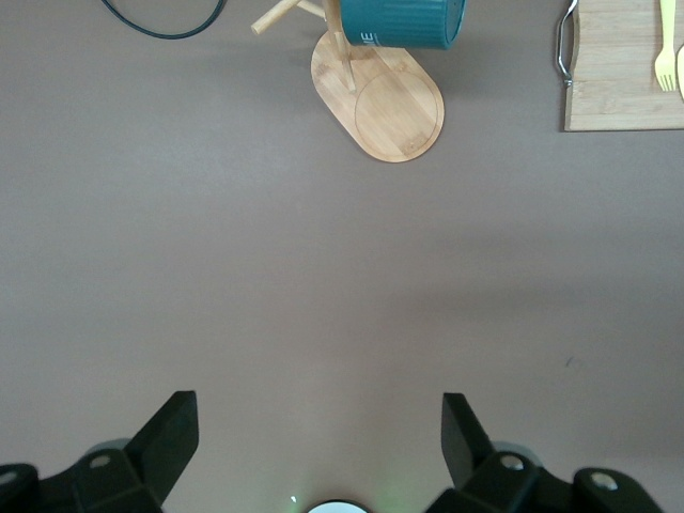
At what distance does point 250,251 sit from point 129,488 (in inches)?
22.46

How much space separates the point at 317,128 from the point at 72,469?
56.9 cm

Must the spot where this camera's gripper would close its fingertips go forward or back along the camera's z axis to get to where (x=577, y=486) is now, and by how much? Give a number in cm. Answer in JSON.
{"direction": "back", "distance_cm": 6.7}

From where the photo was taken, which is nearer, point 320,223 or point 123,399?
point 320,223

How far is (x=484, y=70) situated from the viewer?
59.3cm

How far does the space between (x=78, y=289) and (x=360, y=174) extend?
1.608 ft

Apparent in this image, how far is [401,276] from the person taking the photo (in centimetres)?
64.7

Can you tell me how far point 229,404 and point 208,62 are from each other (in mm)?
539

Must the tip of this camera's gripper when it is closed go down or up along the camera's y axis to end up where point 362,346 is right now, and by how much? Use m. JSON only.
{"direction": "down", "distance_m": 0.076}

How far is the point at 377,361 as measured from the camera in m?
0.671

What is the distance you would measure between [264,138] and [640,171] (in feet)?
1.843

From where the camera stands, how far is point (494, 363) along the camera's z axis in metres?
0.665

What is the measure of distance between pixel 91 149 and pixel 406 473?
0.731 metres

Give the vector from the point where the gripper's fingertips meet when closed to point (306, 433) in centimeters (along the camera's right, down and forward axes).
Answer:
(-5.6, 22.8, 53.2)

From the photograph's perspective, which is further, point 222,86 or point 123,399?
point 123,399

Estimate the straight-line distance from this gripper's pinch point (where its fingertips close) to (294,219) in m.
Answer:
0.494

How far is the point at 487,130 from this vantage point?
0.606 metres

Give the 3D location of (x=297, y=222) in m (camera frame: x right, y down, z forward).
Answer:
(-0.073, -0.059, 0.638)

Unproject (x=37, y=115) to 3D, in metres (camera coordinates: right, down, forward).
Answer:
(-0.467, -0.221, 0.624)

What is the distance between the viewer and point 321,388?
68.1 cm

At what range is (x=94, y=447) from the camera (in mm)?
711

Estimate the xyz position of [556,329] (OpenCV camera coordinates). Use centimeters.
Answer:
(33.4, 10.9, 65.2)

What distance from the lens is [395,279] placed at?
64.8 centimetres

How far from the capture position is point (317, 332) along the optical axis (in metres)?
0.666
